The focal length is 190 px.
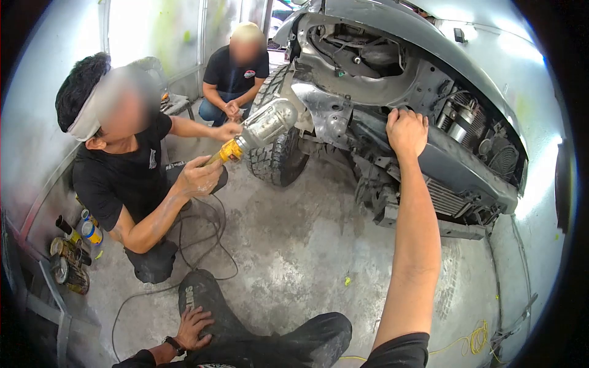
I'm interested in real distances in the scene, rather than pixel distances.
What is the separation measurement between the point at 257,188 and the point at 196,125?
593mm

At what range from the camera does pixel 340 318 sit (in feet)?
1.75

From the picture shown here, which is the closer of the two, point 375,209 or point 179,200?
point 179,200

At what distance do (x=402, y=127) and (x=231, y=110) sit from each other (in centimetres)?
96.6

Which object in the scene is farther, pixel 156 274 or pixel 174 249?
pixel 174 249

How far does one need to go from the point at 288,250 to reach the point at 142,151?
2.571ft

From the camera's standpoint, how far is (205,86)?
1.05m

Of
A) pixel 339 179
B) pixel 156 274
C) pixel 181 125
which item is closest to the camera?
pixel 156 274

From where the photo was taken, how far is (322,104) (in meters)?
0.51

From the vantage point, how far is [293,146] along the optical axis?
82.9cm

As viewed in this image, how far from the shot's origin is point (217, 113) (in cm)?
118.4

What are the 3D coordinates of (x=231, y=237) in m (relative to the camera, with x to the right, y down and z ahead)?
(-0.253, 0.267, 0.921)

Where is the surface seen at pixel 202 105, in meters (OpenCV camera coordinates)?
(-0.538, -0.556, 1.134)

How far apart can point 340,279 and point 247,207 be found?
64.9 cm

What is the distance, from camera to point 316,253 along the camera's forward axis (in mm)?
927

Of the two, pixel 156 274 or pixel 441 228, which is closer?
pixel 156 274

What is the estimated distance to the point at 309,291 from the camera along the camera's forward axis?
0.78m

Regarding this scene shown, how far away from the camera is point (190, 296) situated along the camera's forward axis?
0.48 meters

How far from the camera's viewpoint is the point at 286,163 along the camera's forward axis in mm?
872

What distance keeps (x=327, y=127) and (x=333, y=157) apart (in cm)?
51.3

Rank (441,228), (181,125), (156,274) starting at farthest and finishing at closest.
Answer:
(181,125)
(441,228)
(156,274)

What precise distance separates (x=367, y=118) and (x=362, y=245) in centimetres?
81.7

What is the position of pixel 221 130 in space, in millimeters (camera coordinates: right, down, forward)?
(-226, -214, 675)
